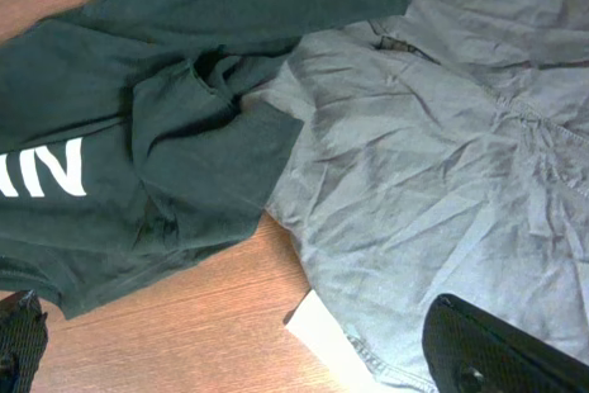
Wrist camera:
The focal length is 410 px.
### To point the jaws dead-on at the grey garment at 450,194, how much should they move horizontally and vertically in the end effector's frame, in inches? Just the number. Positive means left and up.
[-7.7, -4.3]

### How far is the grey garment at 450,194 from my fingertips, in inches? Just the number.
13.5

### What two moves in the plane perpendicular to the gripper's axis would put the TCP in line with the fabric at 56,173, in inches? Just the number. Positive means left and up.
[+7.4, -4.5]

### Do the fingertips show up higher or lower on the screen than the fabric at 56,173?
lower

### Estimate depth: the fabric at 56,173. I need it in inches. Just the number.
16.9

